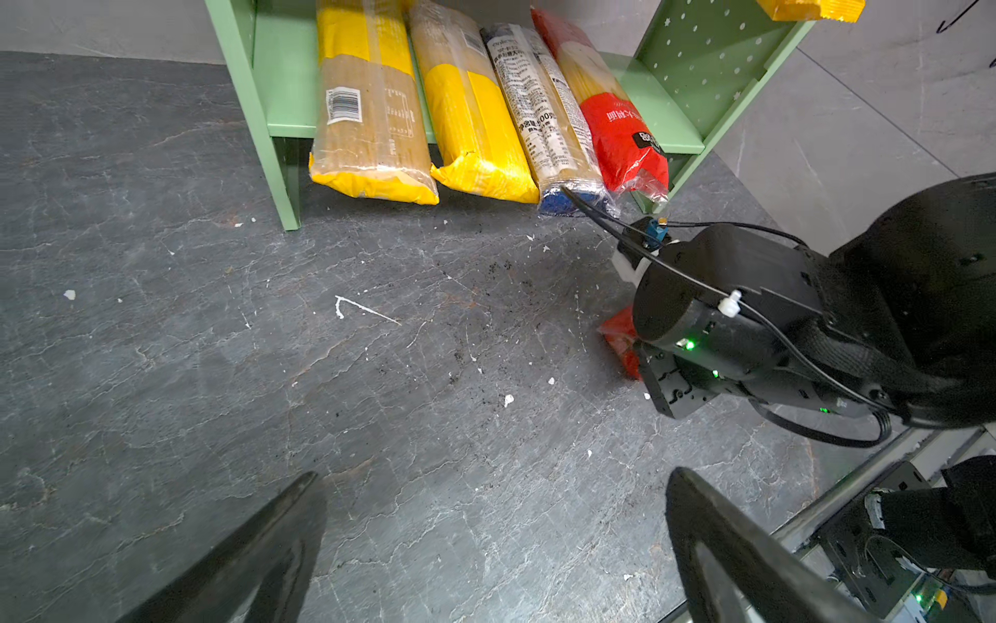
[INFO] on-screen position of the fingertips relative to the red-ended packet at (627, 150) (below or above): Below
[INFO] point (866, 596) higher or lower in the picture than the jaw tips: Lower
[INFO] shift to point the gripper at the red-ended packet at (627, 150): Right by 12.5 cm; up by 5.5 cm
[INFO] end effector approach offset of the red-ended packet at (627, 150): 28.2 cm
